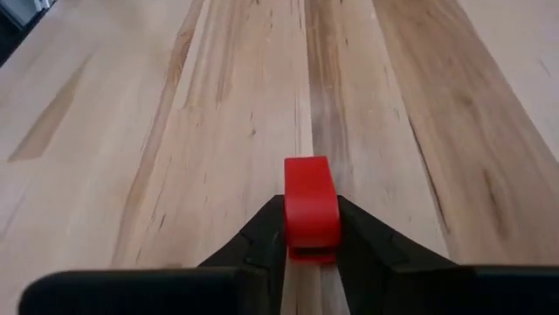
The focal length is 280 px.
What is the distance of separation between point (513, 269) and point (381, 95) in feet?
0.378

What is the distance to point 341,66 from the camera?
158 mm

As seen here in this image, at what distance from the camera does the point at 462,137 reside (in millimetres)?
116

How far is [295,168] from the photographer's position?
0.105 meters

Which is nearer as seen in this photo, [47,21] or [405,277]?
[405,277]

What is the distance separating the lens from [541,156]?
103 millimetres

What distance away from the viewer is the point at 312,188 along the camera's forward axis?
95 millimetres

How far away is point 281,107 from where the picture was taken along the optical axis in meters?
0.153

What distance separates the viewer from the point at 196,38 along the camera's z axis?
22.0 cm

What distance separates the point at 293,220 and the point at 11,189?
20.3 cm

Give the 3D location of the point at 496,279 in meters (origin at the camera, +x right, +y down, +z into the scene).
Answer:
(0.027, 0.015, 0.035)

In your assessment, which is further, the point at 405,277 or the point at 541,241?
the point at 541,241

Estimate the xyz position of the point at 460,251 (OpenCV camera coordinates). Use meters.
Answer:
(0.060, 0.031, 0.094)

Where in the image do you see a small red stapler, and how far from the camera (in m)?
[312, 206], 0.089 m

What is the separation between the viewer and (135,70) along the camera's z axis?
22.0cm

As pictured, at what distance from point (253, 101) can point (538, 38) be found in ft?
0.466

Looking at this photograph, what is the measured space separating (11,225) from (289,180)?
6.88 inches
